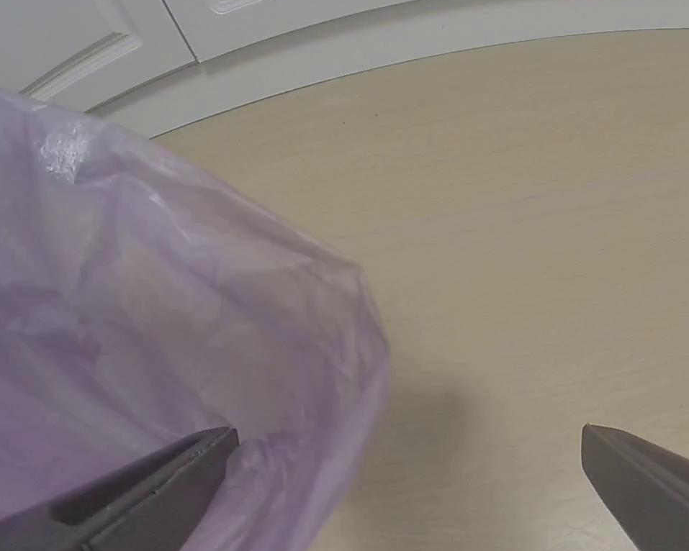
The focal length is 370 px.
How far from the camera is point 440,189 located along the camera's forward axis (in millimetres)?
306

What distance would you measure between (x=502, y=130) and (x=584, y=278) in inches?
6.75

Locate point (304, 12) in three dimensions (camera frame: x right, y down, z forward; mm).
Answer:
(-53, -291, 362)

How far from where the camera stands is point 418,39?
15.54 inches

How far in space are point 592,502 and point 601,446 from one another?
143 mm

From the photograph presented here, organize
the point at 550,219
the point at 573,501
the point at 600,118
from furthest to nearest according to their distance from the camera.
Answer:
the point at 600,118 → the point at 550,219 → the point at 573,501

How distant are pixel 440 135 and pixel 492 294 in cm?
17.7

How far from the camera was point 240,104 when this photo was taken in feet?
1.558

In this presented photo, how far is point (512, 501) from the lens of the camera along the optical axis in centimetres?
18.1

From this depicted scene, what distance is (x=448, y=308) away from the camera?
0.826ft

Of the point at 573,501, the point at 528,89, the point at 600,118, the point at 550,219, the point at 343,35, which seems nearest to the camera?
the point at 573,501

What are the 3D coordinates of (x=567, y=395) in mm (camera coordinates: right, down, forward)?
(134, 76, 198)

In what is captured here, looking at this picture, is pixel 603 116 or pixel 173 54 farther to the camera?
pixel 173 54

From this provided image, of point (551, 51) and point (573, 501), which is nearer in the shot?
point (573, 501)

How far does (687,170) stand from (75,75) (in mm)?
705

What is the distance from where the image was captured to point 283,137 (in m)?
0.411

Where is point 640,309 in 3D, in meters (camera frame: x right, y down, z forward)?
(0.198, 0.026, 0.204)

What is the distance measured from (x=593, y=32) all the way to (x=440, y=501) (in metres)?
0.552

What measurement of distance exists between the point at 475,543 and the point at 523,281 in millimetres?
171

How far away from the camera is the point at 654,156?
25.5cm

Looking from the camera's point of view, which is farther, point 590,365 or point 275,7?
point 275,7

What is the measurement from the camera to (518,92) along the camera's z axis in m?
0.343

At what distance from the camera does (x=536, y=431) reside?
0.641ft
